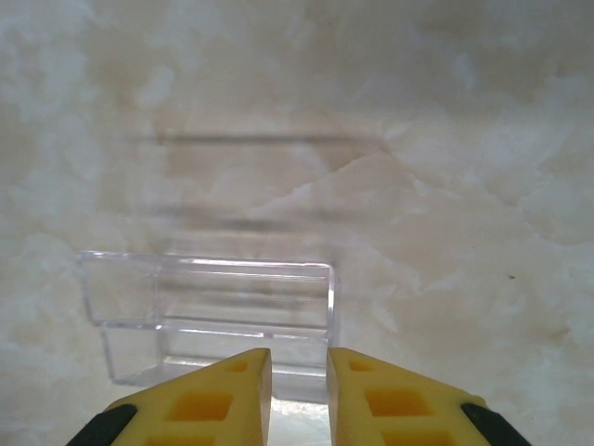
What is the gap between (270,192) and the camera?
19.5 centimetres

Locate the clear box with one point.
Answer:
(209, 311)

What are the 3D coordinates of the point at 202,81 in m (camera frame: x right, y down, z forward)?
(-0.050, -0.077, 0.192)

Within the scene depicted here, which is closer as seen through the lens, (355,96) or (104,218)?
(355,96)

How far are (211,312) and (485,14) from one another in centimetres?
20.7

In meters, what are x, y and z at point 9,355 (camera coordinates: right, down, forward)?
(-0.182, 0.081, 0.228)

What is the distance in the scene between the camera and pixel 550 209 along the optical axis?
178 mm

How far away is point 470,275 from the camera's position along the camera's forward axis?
0.19 metres

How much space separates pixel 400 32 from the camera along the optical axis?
177mm

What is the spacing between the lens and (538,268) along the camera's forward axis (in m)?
0.18

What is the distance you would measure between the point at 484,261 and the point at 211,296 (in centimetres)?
14.7

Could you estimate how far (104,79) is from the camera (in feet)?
0.65

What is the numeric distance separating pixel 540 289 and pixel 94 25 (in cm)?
27.3

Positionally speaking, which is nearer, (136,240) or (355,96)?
(355,96)

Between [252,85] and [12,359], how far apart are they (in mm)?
225

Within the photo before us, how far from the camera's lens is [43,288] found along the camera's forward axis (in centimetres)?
21.9

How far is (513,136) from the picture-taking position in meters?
0.18

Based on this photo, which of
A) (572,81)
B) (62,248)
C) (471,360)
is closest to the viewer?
(572,81)
